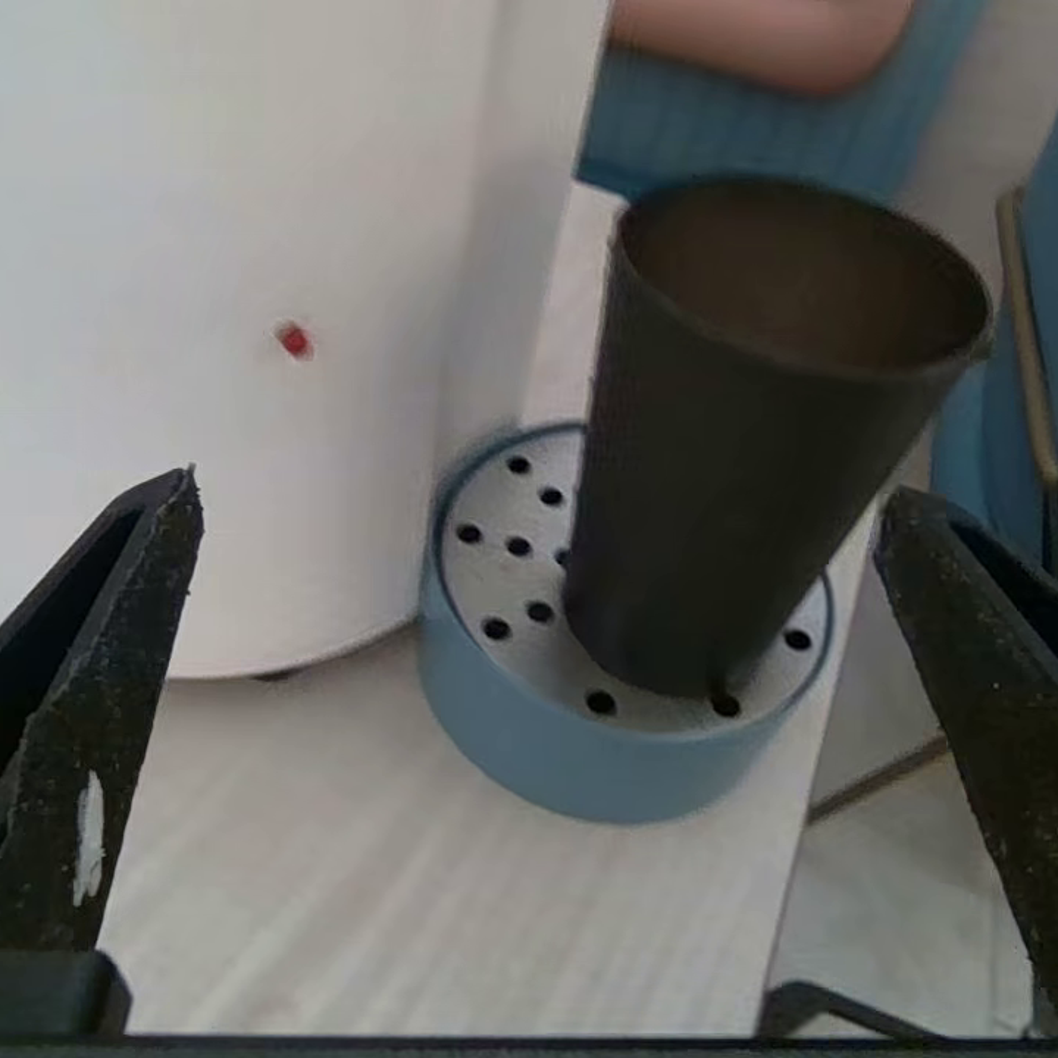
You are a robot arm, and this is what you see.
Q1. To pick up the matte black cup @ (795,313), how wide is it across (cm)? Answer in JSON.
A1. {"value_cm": 6.4}

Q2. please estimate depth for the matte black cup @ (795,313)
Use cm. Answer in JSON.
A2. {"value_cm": 22.6}

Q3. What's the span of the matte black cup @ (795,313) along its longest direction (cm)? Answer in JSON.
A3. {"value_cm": 12.1}

